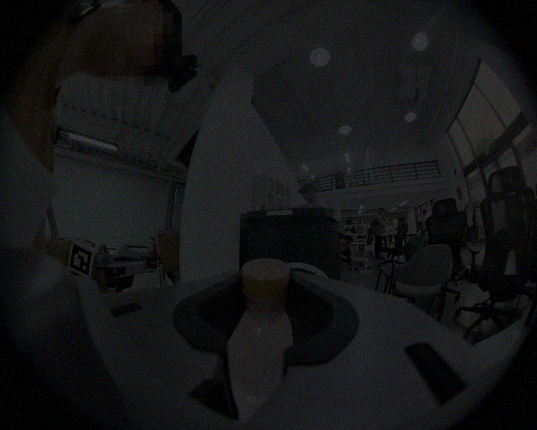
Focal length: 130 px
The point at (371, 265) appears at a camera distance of 2.5m.
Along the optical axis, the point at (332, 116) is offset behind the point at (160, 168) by 1.1m.
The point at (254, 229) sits 0.7m from the camera.
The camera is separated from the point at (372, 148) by 4.1m.
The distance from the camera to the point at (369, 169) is 4.2m.
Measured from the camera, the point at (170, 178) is 3.0m away.
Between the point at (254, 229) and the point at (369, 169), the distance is 5.8m.
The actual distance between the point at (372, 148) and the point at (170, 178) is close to 7.5m.
